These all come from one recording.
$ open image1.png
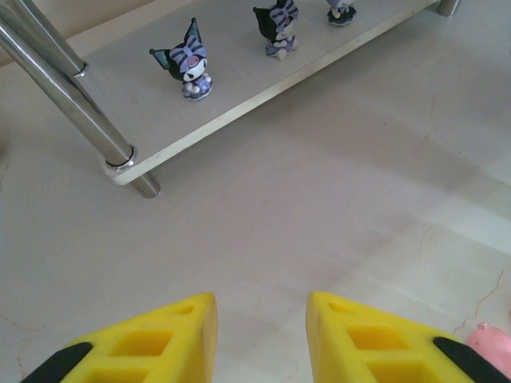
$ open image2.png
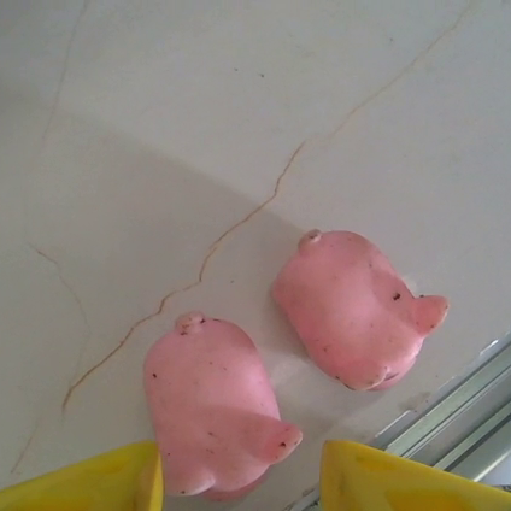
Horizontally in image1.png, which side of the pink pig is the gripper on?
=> Left.
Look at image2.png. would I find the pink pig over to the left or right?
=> Right.
